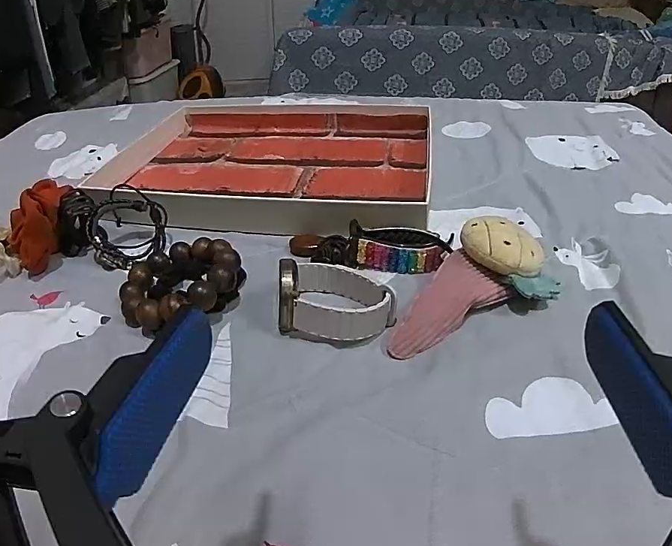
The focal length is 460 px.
Input: Given the point at column 625, row 493 and the point at column 224, row 80, return the one closer to the camera.
Output: The closer one is the point at column 625, row 493.
Input: Find the distance between the point at column 199, row 288 and the camera. In centimetres, please.
Output: It's roughly 28.0 cm from the lens.
Input: Estimate how far the point at column 250, row 541 lies from the point at column 199, row 288 in the physical scene. In centimetres, please.
Output: I'd say 15.6 cm.
Input: Give the depth of the point at column 510, row 427 relative to the camera. In centimetres, please.
Output: 21.2 cm from the camera.
Input: Need depth of the point at column 250, row 541 from the camera. In centimetres, please.
Output: 17.6 cm from the camera.
Input: How far is the point at column 510, row 427 to the point at column 384, row 343, in centimetres?
Output: About 9.1 cm.
Input: So how far away from us is the point at column 384, row 343 in this picture, in centimetres?
Output: 27.2 cm or so.
Input: How far back from the lens is the point at column 572, row 436, in centimetres?
Output: The point at column 572, row 436 sits about 20.1 cm away.
